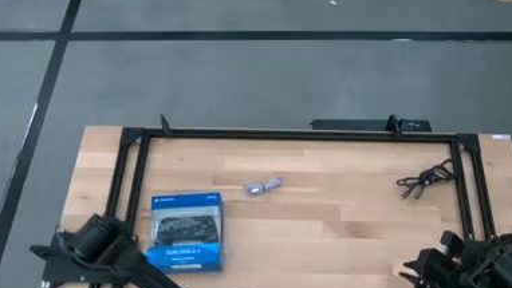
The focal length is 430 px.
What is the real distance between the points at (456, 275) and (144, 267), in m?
0.527
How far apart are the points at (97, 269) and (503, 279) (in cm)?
62.5
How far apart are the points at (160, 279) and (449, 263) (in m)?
0.494
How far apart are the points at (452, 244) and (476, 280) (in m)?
0.124
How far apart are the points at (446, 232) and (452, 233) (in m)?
0.010
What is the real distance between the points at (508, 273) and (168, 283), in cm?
52.6
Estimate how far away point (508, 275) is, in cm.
64.9
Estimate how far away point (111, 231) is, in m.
0.687
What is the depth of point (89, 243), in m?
0.669
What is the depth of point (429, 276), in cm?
73.3
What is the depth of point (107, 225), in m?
0.694
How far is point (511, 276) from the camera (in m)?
0.647
